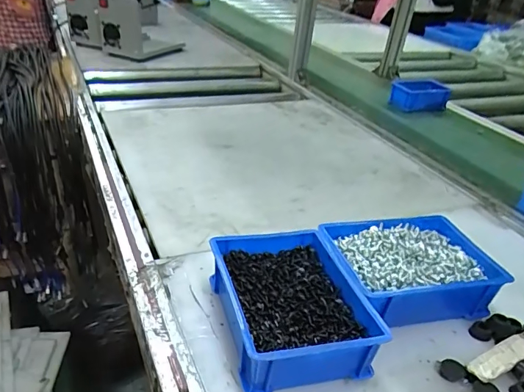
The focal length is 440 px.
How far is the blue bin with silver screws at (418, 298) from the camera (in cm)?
56.0
